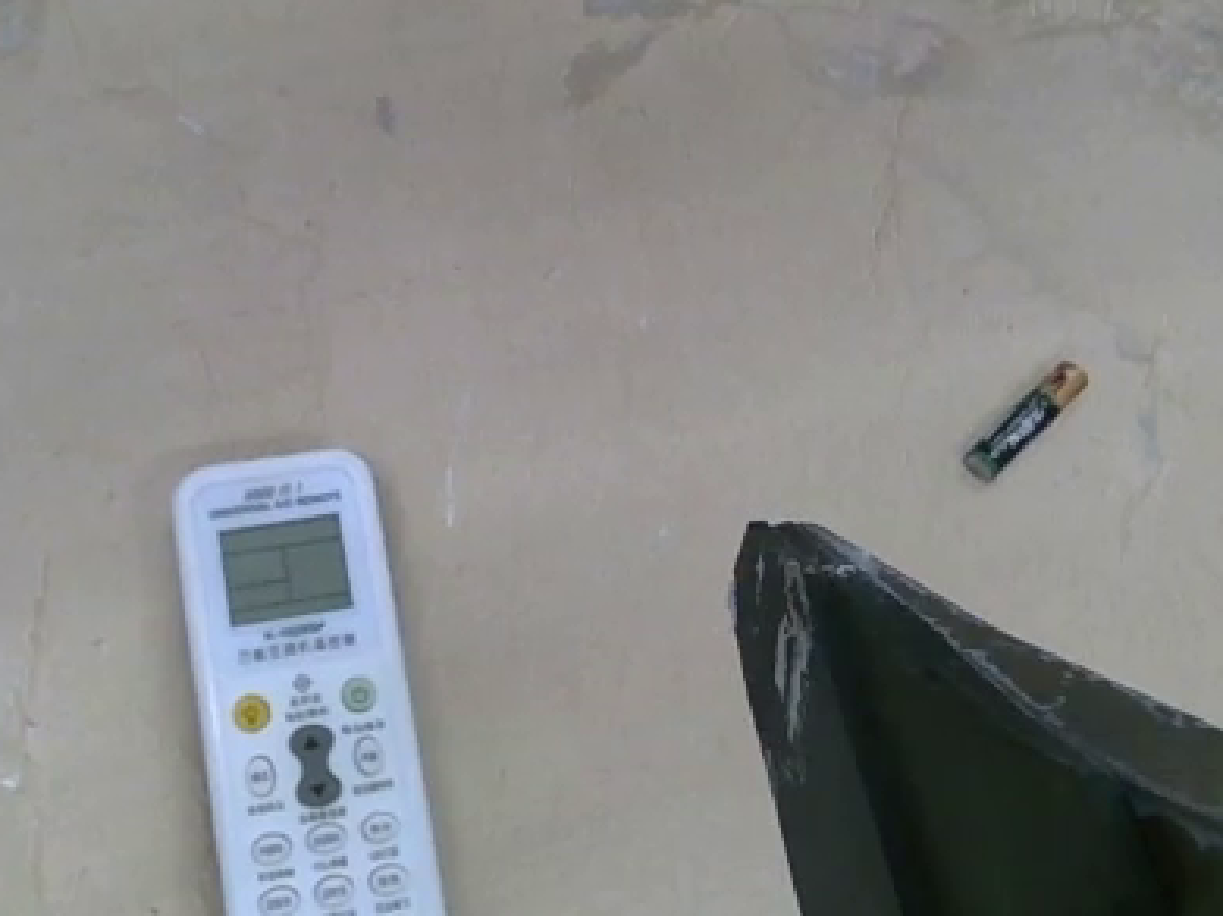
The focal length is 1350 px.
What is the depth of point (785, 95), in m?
0.396
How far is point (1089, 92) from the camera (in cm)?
41.2
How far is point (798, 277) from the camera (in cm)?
38.2
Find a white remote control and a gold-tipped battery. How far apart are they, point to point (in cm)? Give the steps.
White remote control: pixel (280, 534), depth ≈ 32.2 cm
Gold-tipped battery: pixel (1064, 384), depth ≈ 37.6 cm
Difference in the image plane ≈ 21.6 cm
Depth difference = 37.6 − 32.2 = 5.4 cm
Distance = √(difference in the image plane² + depth difference²) = √(21.6² + 5.4²) = 22.3 cm
